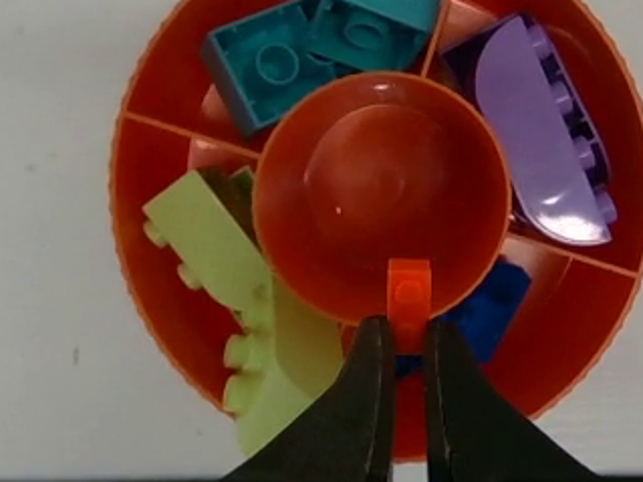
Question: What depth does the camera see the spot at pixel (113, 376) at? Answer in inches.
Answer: 12.8 in

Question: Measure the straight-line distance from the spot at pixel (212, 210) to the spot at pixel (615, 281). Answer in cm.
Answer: 11.7 cm

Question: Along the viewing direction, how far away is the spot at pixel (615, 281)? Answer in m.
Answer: 0.221 m

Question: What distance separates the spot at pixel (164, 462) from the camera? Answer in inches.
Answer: 12.9 in

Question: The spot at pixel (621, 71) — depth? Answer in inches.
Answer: 8.0 in

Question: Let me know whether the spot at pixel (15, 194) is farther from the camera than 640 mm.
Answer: No

